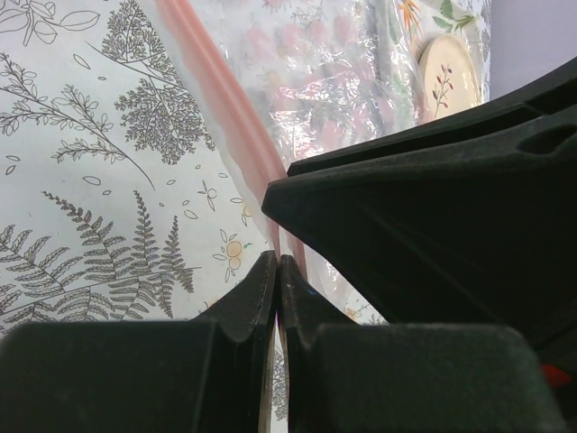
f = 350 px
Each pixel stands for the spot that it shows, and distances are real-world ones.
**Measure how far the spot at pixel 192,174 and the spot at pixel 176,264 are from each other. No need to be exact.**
6 centimeters

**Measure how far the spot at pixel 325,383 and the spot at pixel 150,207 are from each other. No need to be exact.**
19 centimeters

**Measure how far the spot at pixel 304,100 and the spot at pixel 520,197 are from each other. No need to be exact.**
24 centimeters

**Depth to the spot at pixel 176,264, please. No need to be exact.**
21 centimeters

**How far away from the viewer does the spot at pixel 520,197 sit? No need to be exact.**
7 centimeters

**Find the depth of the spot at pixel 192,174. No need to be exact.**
22 centimeters

